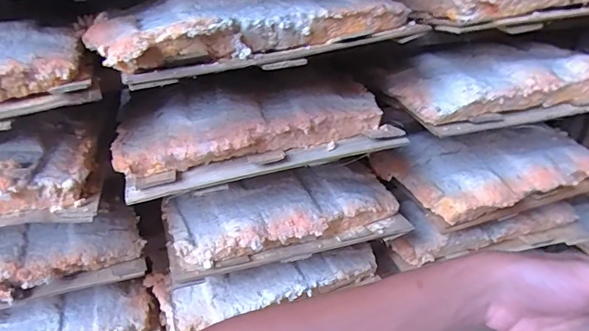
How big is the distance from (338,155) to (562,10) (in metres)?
0.21

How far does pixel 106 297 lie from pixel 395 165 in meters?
0.33

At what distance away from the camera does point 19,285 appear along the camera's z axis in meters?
0.33

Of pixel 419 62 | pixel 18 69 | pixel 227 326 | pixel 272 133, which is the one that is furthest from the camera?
pixel 419 62

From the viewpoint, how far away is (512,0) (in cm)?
34.0

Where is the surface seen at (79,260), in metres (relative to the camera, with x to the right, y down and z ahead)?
(-0.179, 0.079, 0.344)

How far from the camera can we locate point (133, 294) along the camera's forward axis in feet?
1.35

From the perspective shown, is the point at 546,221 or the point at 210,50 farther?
the point at 546,221

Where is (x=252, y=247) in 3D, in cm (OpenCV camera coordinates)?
(-3.6, 7.0, 36.3)

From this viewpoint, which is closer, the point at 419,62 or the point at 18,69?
the point at 18,69

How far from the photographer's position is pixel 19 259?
13.03 inches

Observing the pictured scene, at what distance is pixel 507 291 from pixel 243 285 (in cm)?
23.4

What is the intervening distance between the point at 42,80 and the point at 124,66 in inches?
1.98

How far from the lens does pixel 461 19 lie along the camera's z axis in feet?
1.11

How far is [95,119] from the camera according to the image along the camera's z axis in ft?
1.24

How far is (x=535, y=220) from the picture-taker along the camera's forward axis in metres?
0.48

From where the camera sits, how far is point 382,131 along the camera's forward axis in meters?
0.35

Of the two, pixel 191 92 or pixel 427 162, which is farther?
pixel 427 162

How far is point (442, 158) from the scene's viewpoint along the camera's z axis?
18.37 inches

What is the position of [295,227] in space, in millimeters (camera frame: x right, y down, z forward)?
(0, 55, 376)

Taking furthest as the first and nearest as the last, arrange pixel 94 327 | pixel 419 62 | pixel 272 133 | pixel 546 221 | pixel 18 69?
pixel 546 221, pixel 419 62, pixel 94 327, pixel 272 133, pixel 18 69

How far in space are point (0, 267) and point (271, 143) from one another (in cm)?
23.3

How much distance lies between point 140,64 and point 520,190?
1.213 ft
